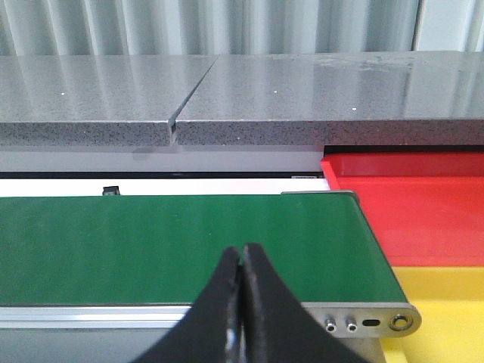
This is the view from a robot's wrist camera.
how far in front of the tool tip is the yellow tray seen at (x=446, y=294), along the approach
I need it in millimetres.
178 millimetres
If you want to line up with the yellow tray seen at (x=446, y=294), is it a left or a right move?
Right
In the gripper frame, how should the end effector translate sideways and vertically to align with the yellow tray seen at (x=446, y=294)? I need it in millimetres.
Right: 179 millimetres, then down: 148 millimetres
